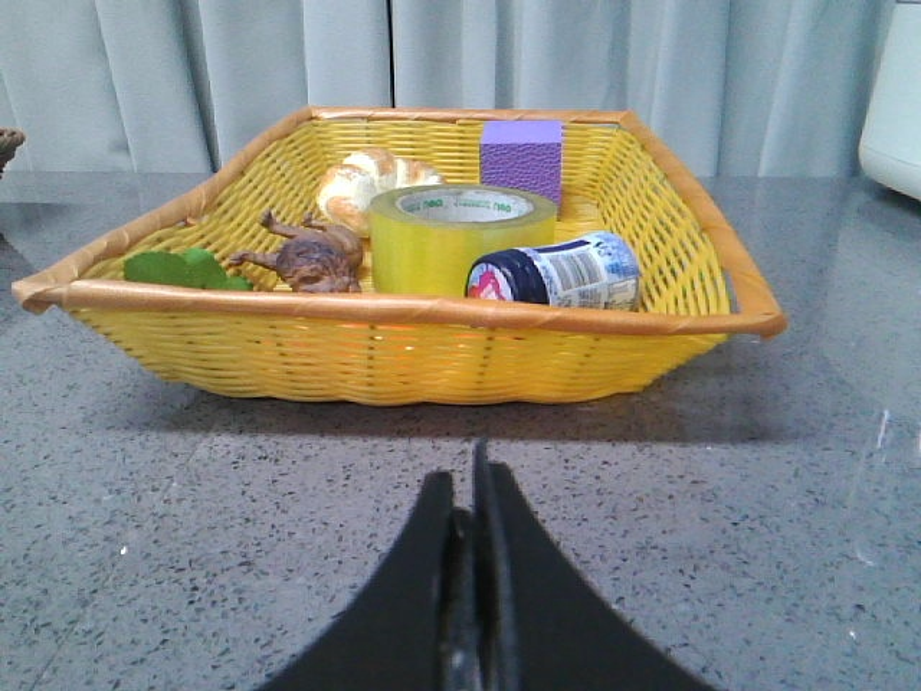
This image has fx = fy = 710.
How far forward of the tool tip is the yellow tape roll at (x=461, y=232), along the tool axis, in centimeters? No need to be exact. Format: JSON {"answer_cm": 27}
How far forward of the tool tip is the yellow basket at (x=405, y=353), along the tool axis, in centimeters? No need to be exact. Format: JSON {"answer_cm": 16}
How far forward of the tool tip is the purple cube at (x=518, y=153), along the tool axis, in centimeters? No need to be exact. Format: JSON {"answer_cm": 43}
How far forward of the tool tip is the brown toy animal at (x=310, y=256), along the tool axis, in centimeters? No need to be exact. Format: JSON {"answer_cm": 28}
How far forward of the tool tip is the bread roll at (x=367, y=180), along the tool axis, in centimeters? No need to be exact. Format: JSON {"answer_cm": 41}
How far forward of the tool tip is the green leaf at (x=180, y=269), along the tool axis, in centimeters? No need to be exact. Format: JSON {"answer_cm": 19}
